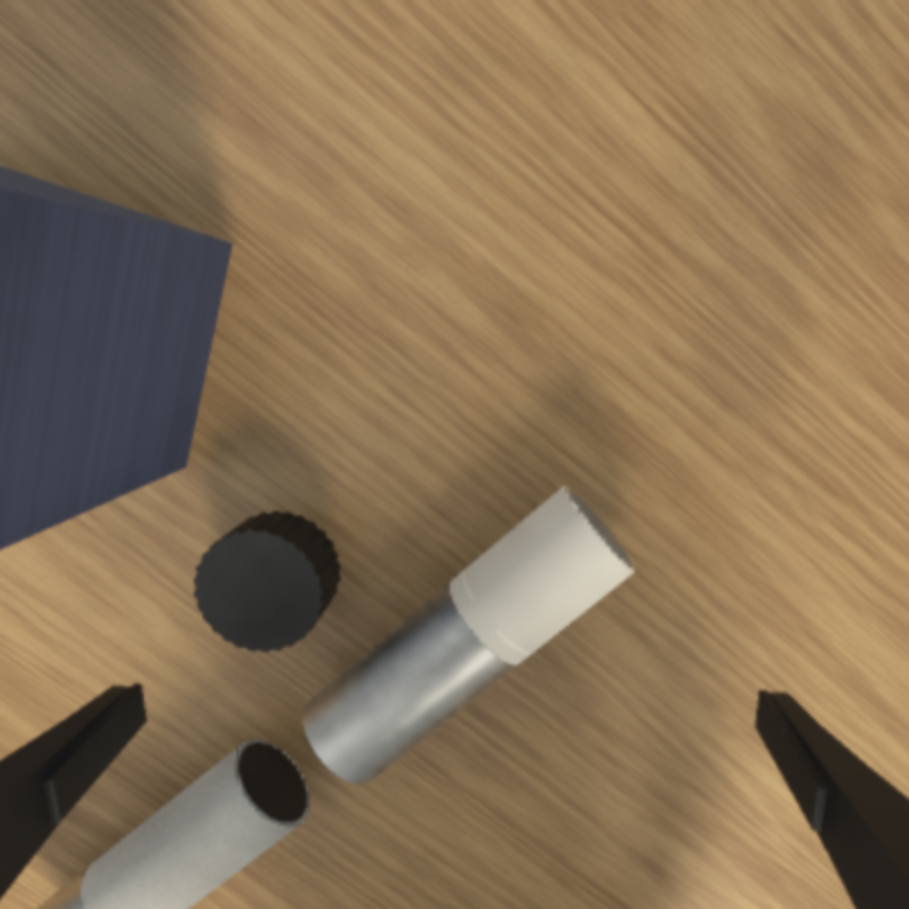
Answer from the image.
[request] Which direction along the image's vertical axis must the gripper shift to point at the cap?
[reply] up
[request] Forward gap along the tool axis between gripper tips and the cap? I need it in centimeters. Digits only.
[reply] 2.0
[request] What distance along the pointing axis separates the jaws from the battery at x=466, y=637? I need it in centimeters. Digits only.
[reply] 1.4
[request] Quick one: fingertip distance to the point at x=268, y=559? I need it in centimeters. Digits only.
[reply] 4.5
